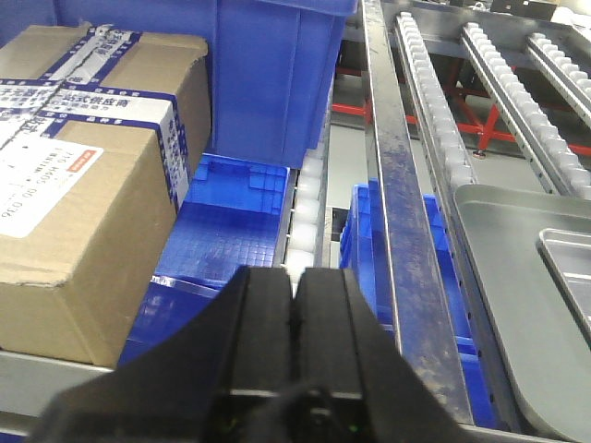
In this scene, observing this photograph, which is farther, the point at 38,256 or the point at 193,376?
the point at 38,256

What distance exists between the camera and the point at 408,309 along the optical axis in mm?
312

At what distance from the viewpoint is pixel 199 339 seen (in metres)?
0.082

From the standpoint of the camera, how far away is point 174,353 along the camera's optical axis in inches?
3.03

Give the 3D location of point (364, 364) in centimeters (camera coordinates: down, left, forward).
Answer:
(2.8, -1.4, 7.9)

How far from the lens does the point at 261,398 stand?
0.239 feet

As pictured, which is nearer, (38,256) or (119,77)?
(38,256)

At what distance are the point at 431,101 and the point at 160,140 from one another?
48.2cm

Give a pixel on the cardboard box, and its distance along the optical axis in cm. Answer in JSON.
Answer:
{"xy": [83, 185], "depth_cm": 24.7}

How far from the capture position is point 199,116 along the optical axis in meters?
0.345

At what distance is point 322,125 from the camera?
425 mm

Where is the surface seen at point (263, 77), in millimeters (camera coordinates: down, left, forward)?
(-96, 17, 353)

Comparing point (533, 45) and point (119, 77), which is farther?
point (533, 45)

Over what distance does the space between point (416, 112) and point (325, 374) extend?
26.36 inches

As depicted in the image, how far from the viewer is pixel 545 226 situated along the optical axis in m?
0.439

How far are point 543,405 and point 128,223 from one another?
274 millimetres

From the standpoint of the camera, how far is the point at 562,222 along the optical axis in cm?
44.3

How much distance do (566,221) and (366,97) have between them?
0.850 ft
